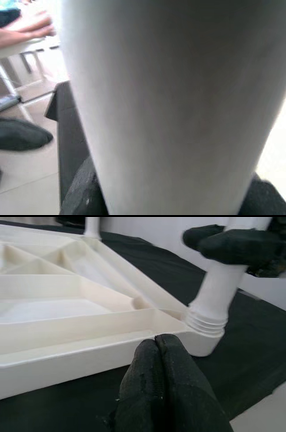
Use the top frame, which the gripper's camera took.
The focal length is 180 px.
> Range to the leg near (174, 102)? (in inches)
Roughly 1.7 inches from the viewpoint.
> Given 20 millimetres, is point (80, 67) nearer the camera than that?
no
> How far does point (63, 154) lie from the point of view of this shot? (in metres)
Around 0.255 metres.
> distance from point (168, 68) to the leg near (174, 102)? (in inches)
Best guess: 0.3 inches.
